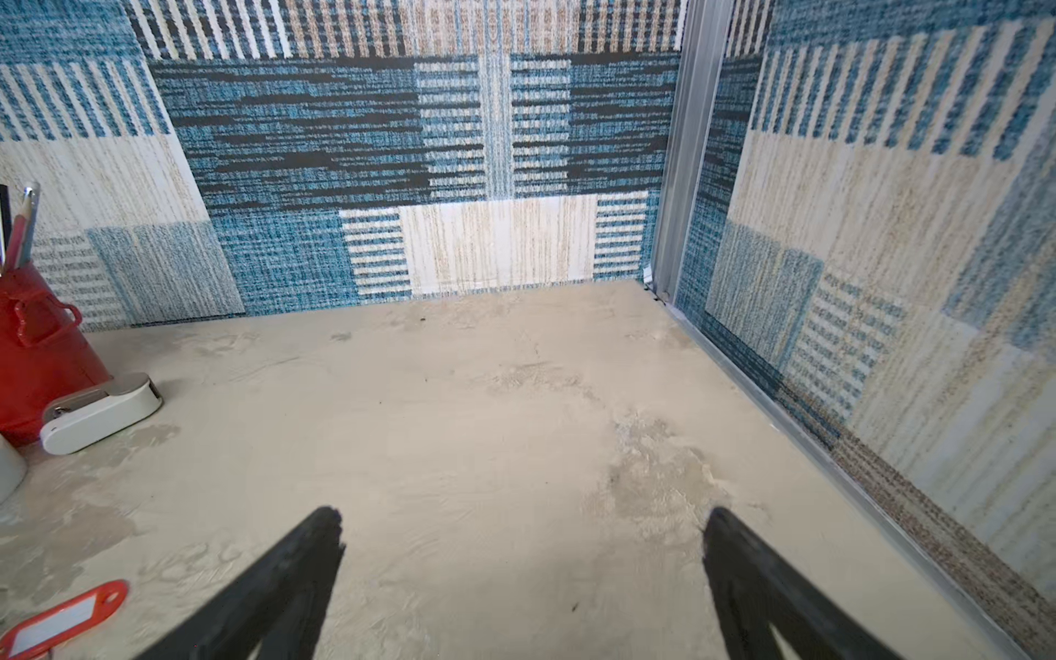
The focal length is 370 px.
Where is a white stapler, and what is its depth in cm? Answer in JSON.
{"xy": [99, 411], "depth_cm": 28.4}
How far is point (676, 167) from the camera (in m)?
0.469
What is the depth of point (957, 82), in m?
0.218
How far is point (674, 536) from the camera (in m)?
0.222
